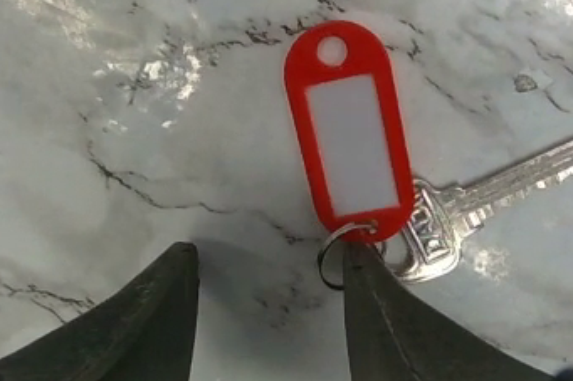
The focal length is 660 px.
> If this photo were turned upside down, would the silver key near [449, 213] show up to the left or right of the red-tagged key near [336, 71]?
left
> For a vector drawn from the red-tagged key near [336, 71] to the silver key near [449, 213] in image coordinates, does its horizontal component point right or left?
right
